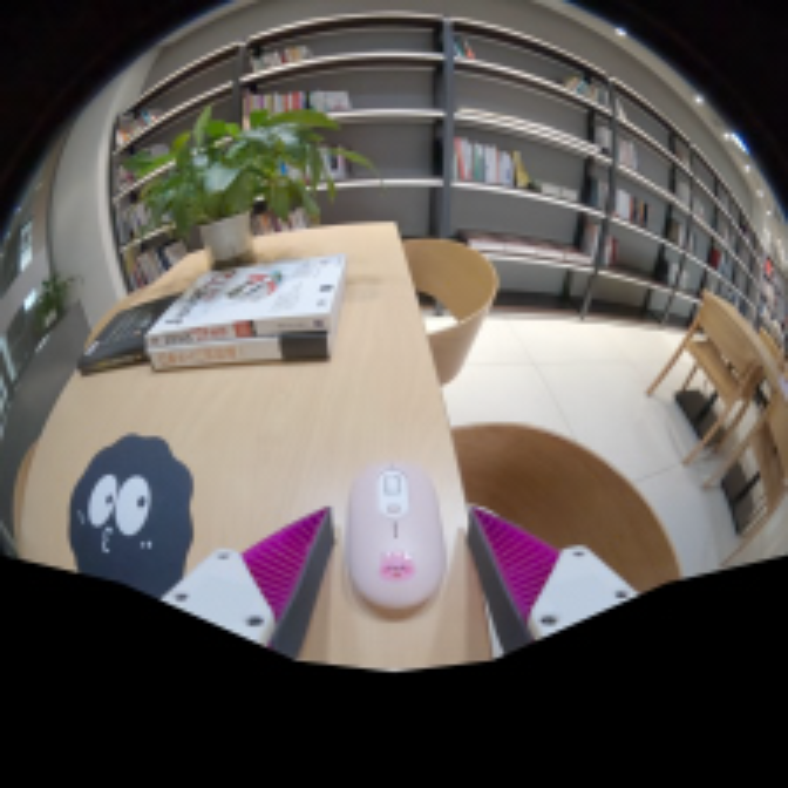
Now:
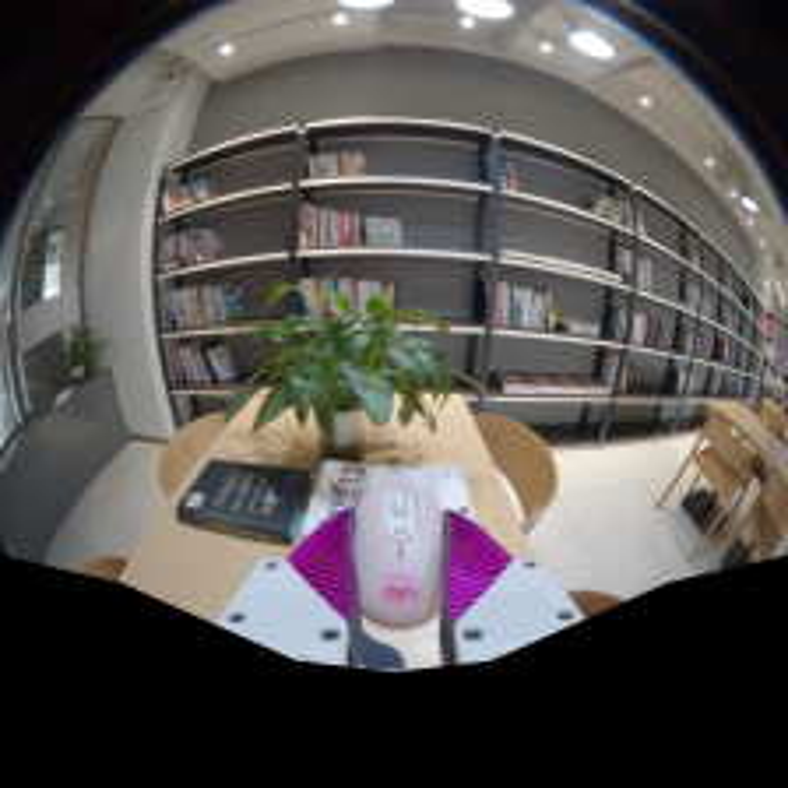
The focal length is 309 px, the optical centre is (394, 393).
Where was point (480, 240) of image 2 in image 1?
[435, 103]
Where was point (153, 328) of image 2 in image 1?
[112, 246]
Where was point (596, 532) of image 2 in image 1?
[578, 406]
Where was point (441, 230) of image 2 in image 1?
[393, 97]
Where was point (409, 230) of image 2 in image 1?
[357, 99]
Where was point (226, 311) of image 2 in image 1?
hidden
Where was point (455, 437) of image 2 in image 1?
[370, 250]
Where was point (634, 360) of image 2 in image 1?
[619, 235]
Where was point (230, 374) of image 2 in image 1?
hidden
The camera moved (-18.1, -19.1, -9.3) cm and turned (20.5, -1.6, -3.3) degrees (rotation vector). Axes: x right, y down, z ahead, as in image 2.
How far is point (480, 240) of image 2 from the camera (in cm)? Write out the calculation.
Same point in image 1: (435, 103)
Lens distortion: too large to triangulate
Estimated depth ~ 174.5 cm
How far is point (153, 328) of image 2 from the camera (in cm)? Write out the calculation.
Same point in image 1: (112, 246)
Lens distortion: too large to triangulate
Estimated depth ~ 163.1 cm
